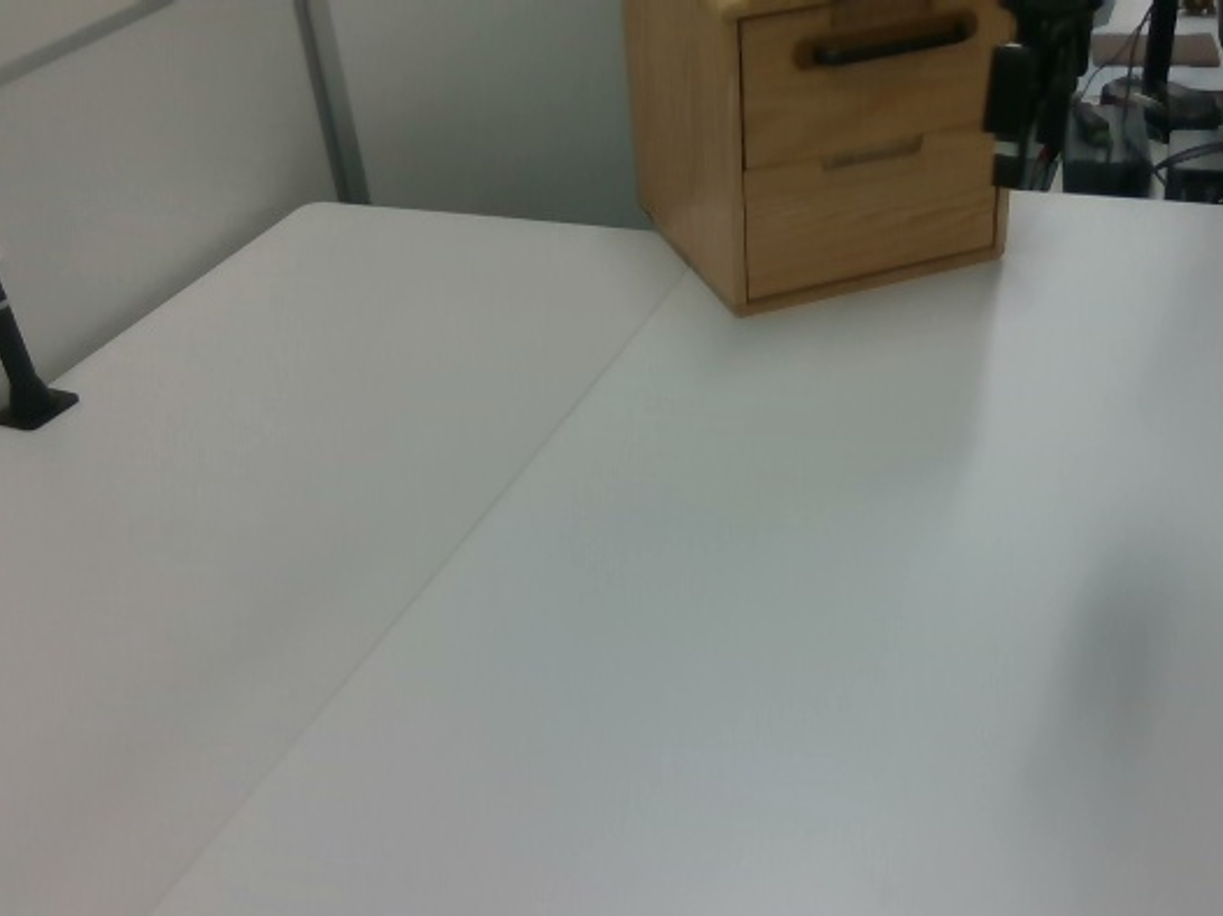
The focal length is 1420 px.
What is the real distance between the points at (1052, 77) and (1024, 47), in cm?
4.0
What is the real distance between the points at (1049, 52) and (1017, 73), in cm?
4.8
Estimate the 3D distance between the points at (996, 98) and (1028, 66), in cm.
3.0
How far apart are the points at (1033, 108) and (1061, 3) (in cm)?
6.9
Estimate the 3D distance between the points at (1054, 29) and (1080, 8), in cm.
2.6
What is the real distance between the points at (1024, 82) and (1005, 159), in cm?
6.3
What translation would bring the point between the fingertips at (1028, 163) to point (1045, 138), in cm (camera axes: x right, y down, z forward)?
1.9, -2.7, 2.9
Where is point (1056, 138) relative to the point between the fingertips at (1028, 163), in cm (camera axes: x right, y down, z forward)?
2.7, -2.6, 2.4
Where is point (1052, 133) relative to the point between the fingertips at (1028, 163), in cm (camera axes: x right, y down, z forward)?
2.3, -3.0, 2.4
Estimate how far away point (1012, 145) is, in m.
0.990
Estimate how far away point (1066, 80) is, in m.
1.038
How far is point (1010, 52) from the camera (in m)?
0.946
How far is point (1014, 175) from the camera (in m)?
1.008
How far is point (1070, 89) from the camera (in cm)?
104.8
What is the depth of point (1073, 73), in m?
1.026
